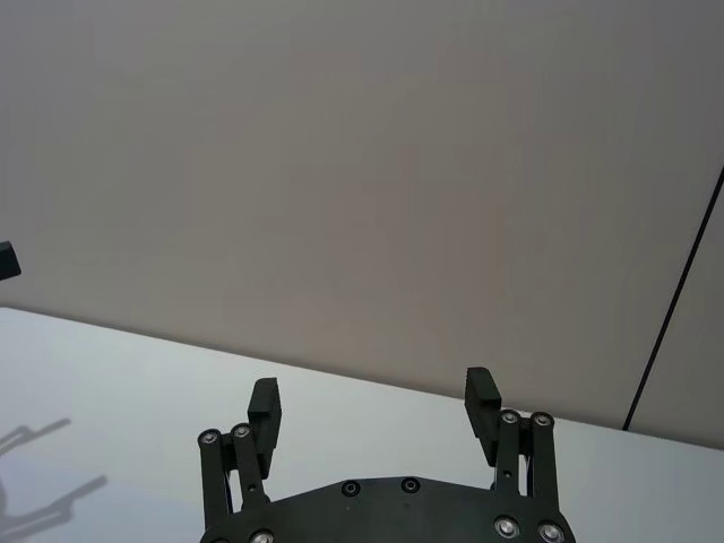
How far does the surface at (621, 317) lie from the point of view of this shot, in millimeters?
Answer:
417 mm
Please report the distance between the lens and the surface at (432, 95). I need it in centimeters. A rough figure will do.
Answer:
37 cm
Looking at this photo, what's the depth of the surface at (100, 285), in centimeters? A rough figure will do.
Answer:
51 cm
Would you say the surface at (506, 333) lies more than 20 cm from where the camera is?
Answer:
yep
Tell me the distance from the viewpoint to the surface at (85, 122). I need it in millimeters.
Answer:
443 mm
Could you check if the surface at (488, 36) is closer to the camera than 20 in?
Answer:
yep
